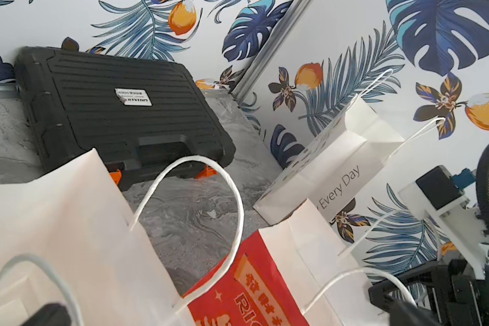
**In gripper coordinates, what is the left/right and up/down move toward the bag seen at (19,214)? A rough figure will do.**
left by 16 centimetres; down by 7 centimetres

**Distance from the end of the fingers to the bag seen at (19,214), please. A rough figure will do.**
22 centimetres

